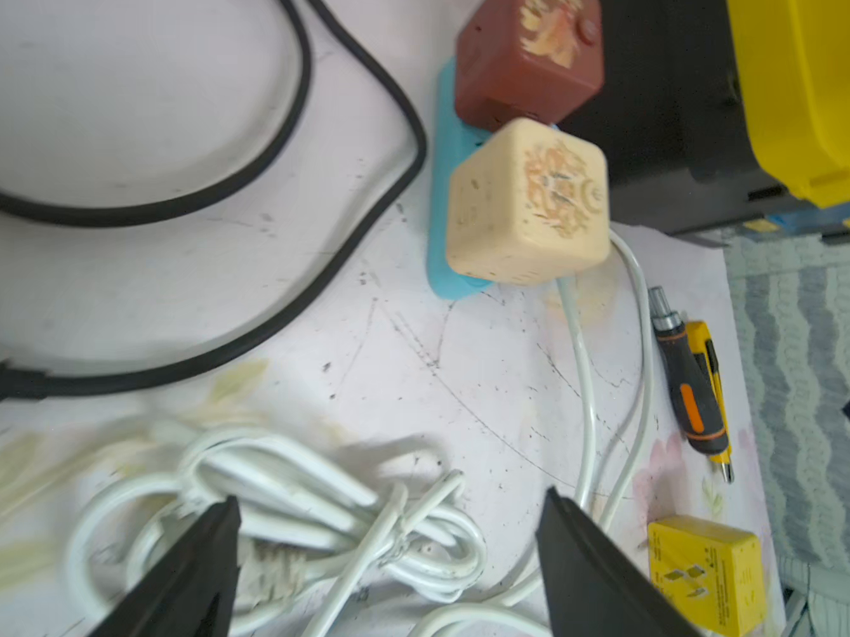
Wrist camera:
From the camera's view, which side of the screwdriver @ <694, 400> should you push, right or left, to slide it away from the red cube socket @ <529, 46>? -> left
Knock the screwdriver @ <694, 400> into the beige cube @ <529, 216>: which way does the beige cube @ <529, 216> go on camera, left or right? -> left
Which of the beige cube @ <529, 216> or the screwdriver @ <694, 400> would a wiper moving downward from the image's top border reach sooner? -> the beige cube
